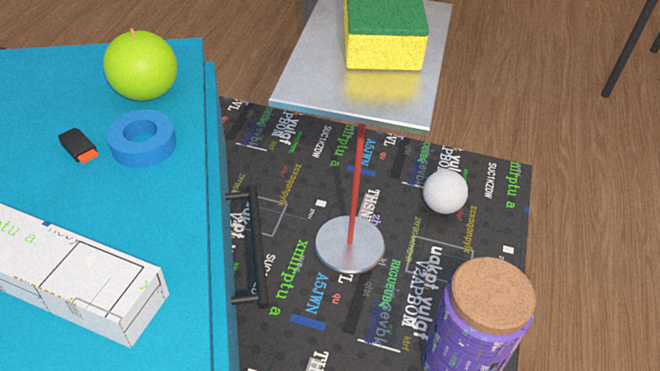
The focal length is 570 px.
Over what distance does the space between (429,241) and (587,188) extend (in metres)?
1.101

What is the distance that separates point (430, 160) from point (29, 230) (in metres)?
0.534

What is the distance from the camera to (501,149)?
5.652 feet

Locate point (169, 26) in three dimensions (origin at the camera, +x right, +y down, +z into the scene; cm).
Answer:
(-59.2, -58.7, 209.9)

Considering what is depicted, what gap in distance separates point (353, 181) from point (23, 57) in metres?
0.399

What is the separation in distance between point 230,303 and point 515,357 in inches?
12.35

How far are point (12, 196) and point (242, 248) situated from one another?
26.8cm

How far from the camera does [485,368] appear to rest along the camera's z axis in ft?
1.707

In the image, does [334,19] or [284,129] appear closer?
[334,19]

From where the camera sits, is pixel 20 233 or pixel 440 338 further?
pixel 440 338

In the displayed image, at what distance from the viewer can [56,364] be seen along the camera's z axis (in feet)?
1.333

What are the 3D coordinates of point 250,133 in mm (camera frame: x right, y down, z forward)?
(-116, -76, 836)

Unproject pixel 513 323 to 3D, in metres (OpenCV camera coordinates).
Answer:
(0.152, 0.114, 0.473)

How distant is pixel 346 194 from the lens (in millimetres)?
763

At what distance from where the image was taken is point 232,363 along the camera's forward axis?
0.472m

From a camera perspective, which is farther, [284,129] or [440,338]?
[284,129]

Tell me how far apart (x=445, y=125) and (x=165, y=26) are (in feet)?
3.579

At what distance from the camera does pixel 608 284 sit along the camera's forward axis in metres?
1.413

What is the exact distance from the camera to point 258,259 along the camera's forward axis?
57.4 cm

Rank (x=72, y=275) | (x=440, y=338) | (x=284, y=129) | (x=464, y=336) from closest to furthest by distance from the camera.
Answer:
(x=72, y=275), (x=464, y=336), (x=440, y=338), (x=284, y=129)

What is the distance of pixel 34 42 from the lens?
6.565ft

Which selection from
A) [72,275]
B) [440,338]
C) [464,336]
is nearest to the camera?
[72,275]

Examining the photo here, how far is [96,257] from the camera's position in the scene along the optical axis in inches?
16.64
